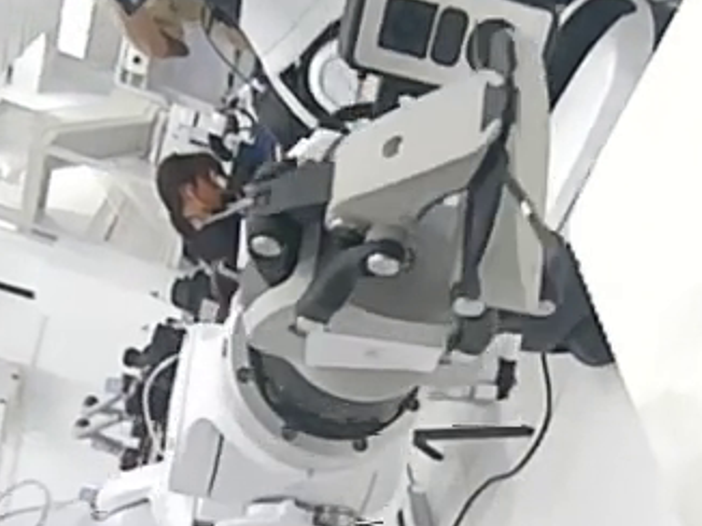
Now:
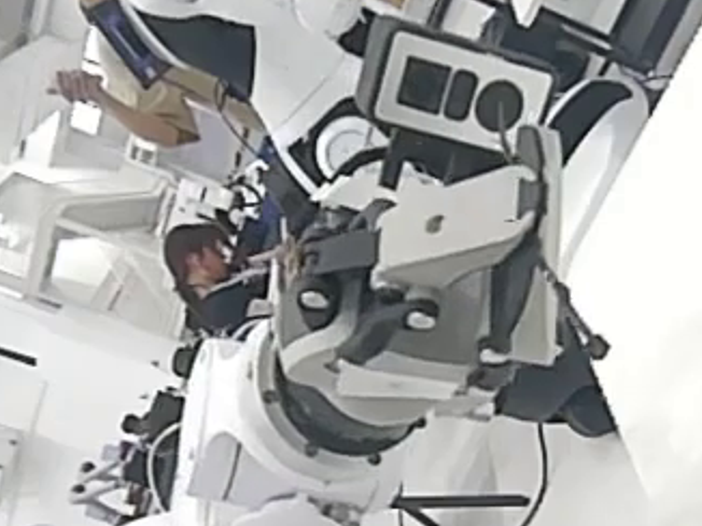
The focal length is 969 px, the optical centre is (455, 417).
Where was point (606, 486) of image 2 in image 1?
[610, 416]
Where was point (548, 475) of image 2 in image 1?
[551, 405]
